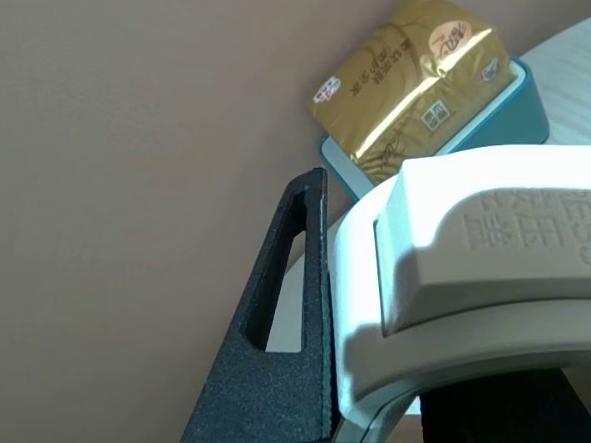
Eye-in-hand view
[request] From where this photo was taken, how far away is the spot at pixel [552, 71]?
A: 24.8 cm B: 36.5 cm C: 53.7 cm
[reply] C
[request] The spot at pixel [156, 365] vs the spot at pixel [194, 91]: is the first one farther from the camera?
A: Yes B: No
[reply] A
[request] Let me know whether the spot at pixel [209, 189] is farther from the camera than 100 cm.
A: No B: Yes
[reply] A
[request] What distance is the spot at pixel [123, 115] from the camera at?
A: 20.1 cm B: 9.8 cm C: 41.2 cm
[reply] C
[request] depth of the spot at pixel [276, 31]
A: 22.2 cm B: 42.8 cm
[reply] B
[request] How much distance lies between the spot at pixel [243, 65] and the spot at pixel [276, 31], point to point?
A: 11.4 cm B: 5.3 cm C: 7.8 cm D: 3.6 cm
[reply] D
[request] Can you estimate how far the spot at pixel [156, 365] is from the spot at pixel [209, 189]?
A: 4.1 cm B: 7.4 cm C: 24.0 cm D: 13.4 cm
[reply] C
[request] More than 22 cm between the camera and the spot at pixel [243, 65]?
A: Yes B: No
[reply] A
